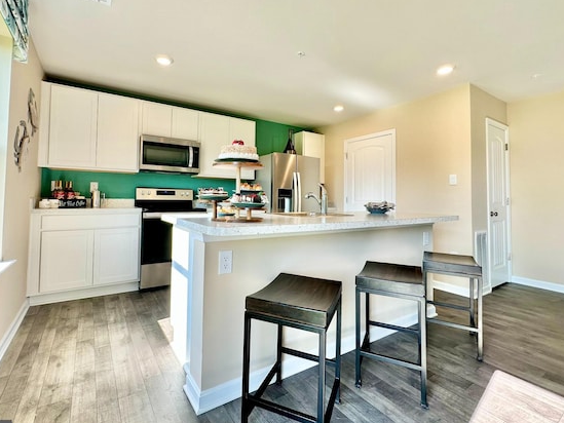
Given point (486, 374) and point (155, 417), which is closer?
point (155, 417)

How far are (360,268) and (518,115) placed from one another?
3.55 metres

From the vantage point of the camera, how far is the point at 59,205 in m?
2.79

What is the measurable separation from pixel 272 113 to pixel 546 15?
304 cm

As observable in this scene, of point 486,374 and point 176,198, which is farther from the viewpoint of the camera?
point 176,198

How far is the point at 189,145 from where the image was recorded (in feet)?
11.7

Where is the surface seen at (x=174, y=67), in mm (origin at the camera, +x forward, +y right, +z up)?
(2764, -1126, 1494)

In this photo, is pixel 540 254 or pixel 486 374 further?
pixel 540 254

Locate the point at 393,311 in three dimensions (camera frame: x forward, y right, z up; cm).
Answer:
(238, 93, -84)

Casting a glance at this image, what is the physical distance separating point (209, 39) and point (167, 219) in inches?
63.9

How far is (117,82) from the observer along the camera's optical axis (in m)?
3.11

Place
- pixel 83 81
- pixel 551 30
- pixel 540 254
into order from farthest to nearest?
1. pixel 540 254
2. pixel 83 81
3. pixel 551 30

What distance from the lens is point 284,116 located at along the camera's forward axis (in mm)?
4511

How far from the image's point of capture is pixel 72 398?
4.65 feet

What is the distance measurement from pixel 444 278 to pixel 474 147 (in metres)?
1.60

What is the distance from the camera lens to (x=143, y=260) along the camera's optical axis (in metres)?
3.12

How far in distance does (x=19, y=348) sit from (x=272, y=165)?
3384 mm

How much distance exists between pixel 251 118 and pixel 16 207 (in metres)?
3.36

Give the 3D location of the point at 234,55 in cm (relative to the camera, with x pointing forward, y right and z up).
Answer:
(259, -46, 149)

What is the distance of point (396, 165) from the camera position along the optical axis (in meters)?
4.02

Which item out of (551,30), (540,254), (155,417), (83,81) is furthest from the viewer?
(540,254)

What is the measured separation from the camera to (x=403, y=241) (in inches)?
95.9

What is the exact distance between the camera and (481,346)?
6.51 feet
